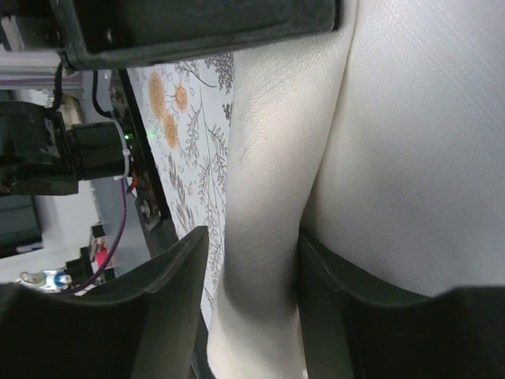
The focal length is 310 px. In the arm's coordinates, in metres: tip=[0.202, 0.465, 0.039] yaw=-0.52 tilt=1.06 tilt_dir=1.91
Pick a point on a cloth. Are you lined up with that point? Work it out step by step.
Cloth: pixel (367, 134)
Going straight down, the gripper lands at: (249, 232)
Gap right in the image ≈ 0.046 m
Gap up in the image ≈ 0.048 m
Image right, in the arm's axes = (cos(yaw), sin(yaw)) = (cos(-0.52), sin(-0.52)) = (0.868, -0.497)
Image up, in the arm's axes = (-sin(yaw), cos(yaw)) = (0.497, 0.868)
Move = gap right * image right + gap up * image up = 0.046 * (0.868, -0.497) + 0.048 * (0.497, 0.868) = (0.064, 0.019) m
Target = tip + move = (0.202, 0.465) + (0.064, 0.019) = (0.266, 0.484) m
Distance to move = sqrt(0.064^2 + 0.019^2) = 0.067 m
Lined up (within 0.02 m)? 0.067 >= 0.02, so no
